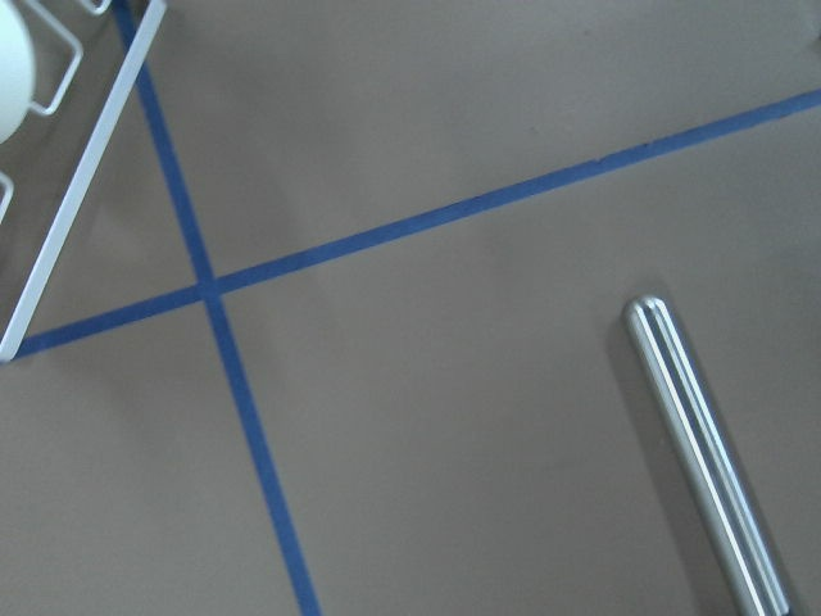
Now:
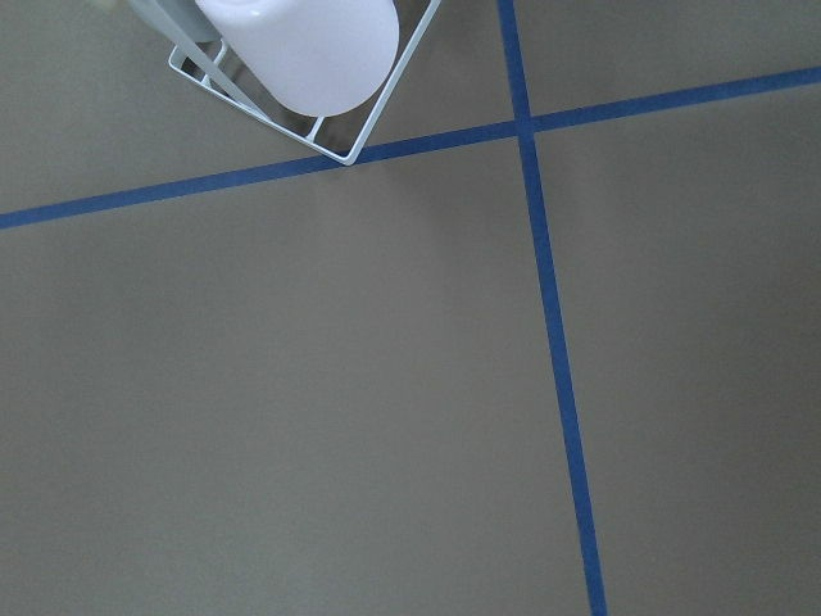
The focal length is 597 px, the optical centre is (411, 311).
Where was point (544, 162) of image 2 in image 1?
[236, 325]
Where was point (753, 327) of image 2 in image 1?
[491, 473]
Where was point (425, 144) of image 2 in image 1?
[97, 324]
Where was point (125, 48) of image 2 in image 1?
out of view
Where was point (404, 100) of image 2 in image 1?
[68, 278]
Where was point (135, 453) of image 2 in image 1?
out of view
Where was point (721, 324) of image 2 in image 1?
[457, 475]
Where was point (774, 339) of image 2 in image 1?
[515, 482]
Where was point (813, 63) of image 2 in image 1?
[499, 185]
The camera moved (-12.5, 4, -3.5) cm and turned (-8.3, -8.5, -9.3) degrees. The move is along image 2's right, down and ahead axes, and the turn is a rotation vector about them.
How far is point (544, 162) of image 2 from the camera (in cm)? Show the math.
Match in image 1: (236, 325)
Lens distortion: small
Corrected for the turn = (236, 325) rotated by (8.3, 8.5, 9.3) degrees = (334, 218)
Shift in x = 334 − 544 = -210 px
Pixels from centre = 334 − 411 = -77 px
Depth = (focal length × move right − pixels from centre × move ahead) / shift = (597 × (-12.5) − (-77) × (-3.5)) / (-210) = (-7462.5 − 269.5) / (-210) = -7732 / (-210) = 36.8 cm
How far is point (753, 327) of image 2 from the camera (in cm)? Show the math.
Match in image 1: (491, 473)
Lens distortion: small
Corrected for the turn = (491, 473) rotated by (8.3, 8.5, 9.3) degrees = (559, 404)
Shift in x = 559 − 753 = -194 px
Pixels from centre = 559 − 411 = 148 px
Depth = (focal length × move right − pixels from centre × move ahead) / shift = (597 × (-12.5) − 148 × (-3.5)) / (-194) = (-7462.5 − (-518)) / (-194) = -6944.5 / (-194) = 35.8 cm
